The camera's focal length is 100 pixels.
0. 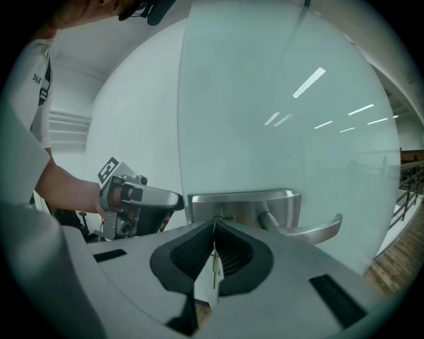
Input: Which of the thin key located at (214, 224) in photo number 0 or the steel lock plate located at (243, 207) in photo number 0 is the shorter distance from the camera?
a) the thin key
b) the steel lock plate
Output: a)
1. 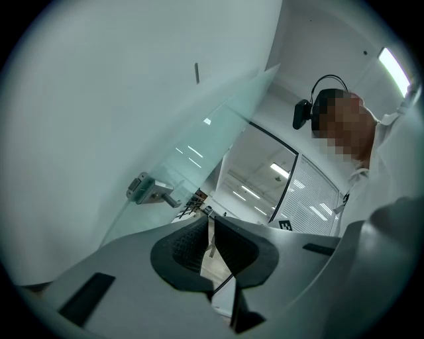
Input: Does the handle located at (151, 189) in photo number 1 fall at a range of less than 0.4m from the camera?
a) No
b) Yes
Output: b)
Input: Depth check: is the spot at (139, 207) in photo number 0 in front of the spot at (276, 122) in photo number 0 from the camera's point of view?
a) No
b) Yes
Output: b)
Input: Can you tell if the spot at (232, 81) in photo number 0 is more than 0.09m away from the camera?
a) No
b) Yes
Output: b)
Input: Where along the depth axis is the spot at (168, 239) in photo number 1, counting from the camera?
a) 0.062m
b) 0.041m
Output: a)
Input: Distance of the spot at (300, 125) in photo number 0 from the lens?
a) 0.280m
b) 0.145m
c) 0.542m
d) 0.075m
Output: b)
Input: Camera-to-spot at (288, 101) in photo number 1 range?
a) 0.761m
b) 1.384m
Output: b)
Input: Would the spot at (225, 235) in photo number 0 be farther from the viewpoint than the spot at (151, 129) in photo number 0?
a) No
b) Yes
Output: a)
